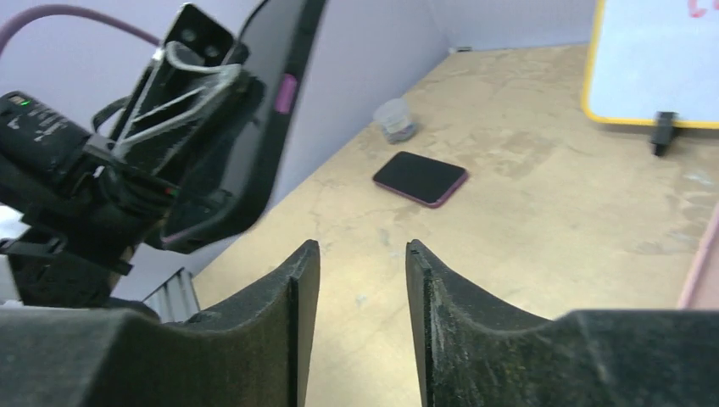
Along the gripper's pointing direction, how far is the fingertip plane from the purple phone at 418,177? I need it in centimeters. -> approx. 27.2 cm
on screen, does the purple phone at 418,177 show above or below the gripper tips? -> above
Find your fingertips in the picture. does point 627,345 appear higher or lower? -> lower
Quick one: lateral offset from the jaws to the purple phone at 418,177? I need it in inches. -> right 2.9 in
